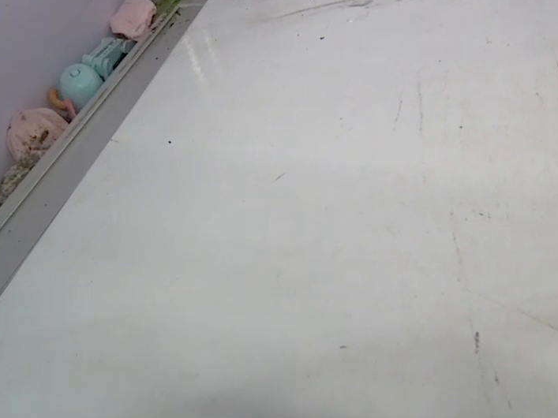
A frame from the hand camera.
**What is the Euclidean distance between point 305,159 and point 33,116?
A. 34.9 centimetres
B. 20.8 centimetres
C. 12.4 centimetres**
B.

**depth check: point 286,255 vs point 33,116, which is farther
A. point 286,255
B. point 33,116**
B.

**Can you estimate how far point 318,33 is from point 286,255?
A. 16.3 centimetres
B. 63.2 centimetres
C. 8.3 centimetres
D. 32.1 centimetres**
A.

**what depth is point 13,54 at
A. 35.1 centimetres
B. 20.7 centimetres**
A.

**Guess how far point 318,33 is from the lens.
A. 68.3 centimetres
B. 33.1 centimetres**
B.

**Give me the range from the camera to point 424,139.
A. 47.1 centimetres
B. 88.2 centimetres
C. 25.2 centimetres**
C.

